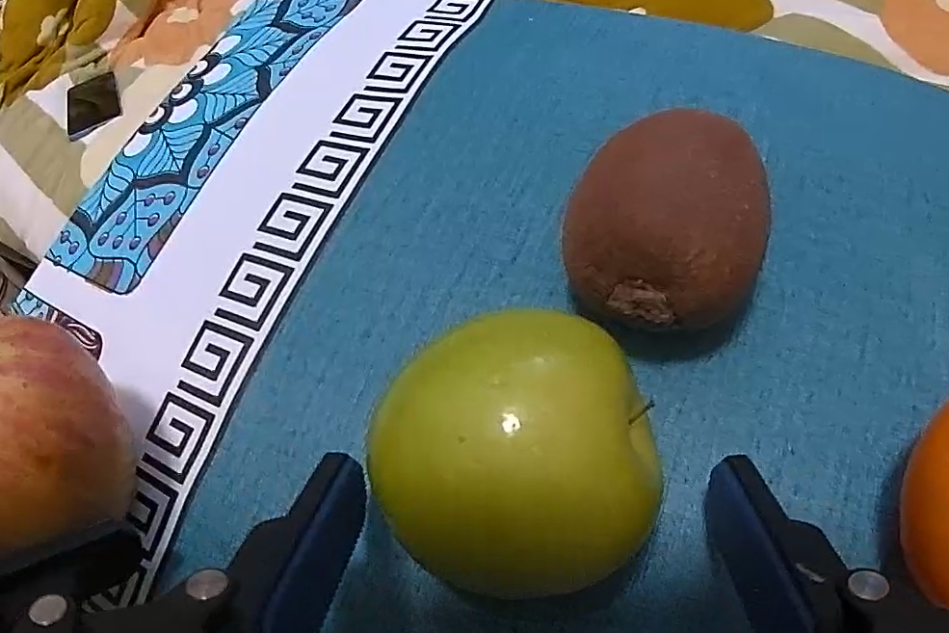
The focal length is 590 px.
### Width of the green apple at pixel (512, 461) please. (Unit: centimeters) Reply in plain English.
Best guess: 4.9 centimetres.

